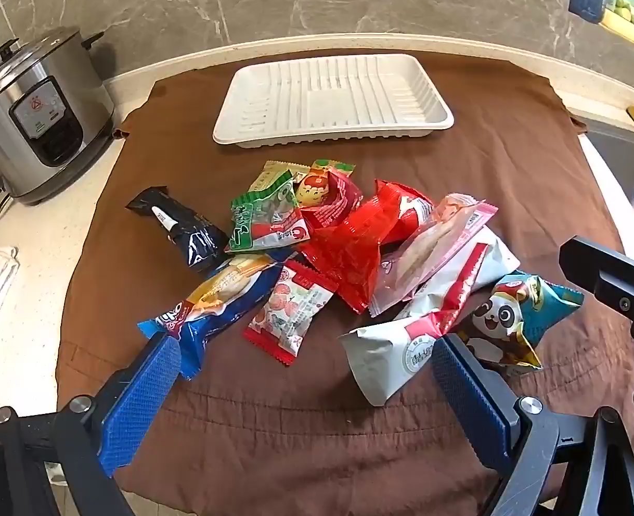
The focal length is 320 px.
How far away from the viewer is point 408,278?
22.1cm

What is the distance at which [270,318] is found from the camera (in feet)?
0.763

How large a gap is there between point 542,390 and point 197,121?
488mm

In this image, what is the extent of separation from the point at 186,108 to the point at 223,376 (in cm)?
37.9

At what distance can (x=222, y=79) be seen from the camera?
432 mm

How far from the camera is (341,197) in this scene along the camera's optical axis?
0.836 ft

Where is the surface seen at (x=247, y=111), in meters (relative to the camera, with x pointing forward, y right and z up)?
(0.392, -0.093, 0.197)

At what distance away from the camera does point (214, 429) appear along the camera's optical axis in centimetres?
19.4

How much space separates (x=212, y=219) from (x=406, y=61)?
0.383m

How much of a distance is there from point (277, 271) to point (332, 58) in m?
0.372

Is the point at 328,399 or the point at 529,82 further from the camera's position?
the point at 529,82

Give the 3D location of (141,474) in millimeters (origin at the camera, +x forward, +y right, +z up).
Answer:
(175, -130, -165)

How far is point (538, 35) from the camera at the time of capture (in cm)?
39.2

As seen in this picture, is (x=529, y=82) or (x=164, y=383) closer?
(x=164, y=383)

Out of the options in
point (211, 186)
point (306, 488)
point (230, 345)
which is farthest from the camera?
point (211, 186)

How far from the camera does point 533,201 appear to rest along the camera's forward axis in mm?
285

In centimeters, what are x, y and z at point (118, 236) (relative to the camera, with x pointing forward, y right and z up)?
(29.3, -21.0, 2.1)

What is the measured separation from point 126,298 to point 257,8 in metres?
0.462

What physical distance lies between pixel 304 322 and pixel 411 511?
0.524ft

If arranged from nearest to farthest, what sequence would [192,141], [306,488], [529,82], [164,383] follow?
[164,383] < [306,488] < [192,141] < [529,82]

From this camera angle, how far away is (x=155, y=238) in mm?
290

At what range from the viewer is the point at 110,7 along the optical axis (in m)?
0.327

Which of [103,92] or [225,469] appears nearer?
[225,469]
